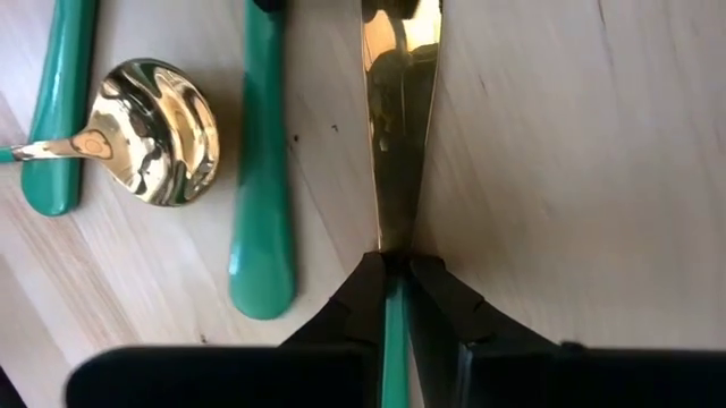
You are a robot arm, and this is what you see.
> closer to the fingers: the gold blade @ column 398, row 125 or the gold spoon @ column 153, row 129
the gold blade
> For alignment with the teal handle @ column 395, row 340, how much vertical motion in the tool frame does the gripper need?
down by 2 centimetres
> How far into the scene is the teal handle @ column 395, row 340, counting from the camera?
11 centimetres
